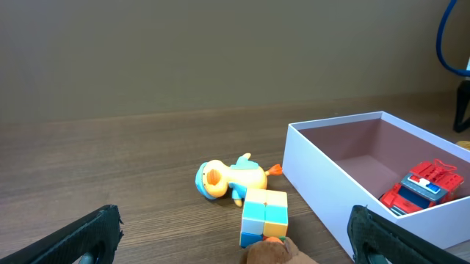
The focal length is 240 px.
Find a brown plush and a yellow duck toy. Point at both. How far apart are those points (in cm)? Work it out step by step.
Brown plush: at (266, 252), depth: about 20.7 cm
Yellow duck toy: at (242, 176), depth: about 32.7 cm
Offset across the image: about 4.9 cm
Depth offset = 32.7 - 20.7 = 12.0 cm
Distance = sqrt(offset across the image^2 + depth offset^2) = sqrt(4.9^2 + 12.0^2) = 13.0 cm
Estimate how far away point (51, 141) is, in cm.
47.4
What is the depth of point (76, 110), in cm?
55.6
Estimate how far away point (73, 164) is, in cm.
41.0
